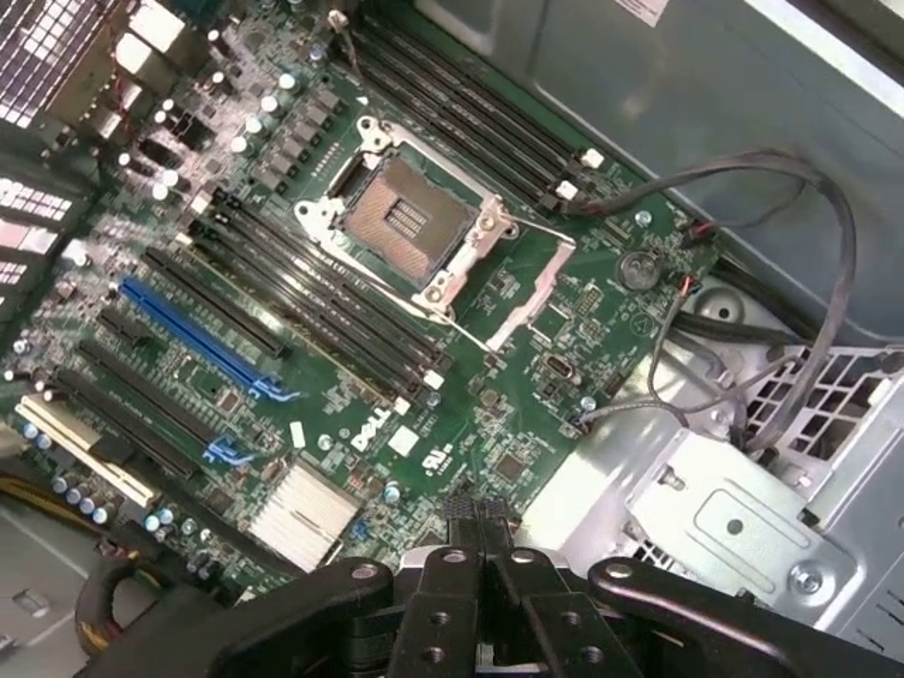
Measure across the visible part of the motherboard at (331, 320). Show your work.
Actual size ≈ 30.7 cm
Edge pixels: (169, 546), (506, 79)
Apparent size = sqrt((506 - 169)^2 + (546 - 79)^2) = 576 px
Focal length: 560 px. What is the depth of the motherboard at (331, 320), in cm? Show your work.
Depth = focal length * actual size / apparent size = 560 * 30.7 / 576 = 29.8 cm
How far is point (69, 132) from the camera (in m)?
0.272
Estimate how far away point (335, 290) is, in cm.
29.4
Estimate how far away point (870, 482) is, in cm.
21.4
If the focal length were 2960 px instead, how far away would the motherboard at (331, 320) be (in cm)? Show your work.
Depth = focal length * actual size / apparent size = 2960 * 30.7 / 576 = 157.8 cm
